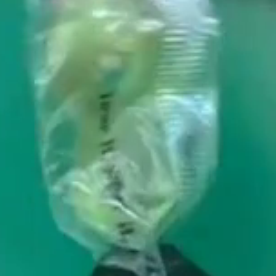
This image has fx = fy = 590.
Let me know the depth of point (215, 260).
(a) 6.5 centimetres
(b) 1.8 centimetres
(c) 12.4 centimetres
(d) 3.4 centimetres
(c)
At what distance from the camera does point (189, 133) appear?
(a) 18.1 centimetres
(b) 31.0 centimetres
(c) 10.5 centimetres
(c)
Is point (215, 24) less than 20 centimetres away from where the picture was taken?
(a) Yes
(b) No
(a)
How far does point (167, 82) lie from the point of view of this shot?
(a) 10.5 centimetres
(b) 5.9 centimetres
(a)
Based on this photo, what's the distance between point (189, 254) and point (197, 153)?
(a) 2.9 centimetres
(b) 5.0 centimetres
(a)
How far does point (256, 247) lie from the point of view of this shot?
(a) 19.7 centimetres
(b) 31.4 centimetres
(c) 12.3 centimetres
(c)
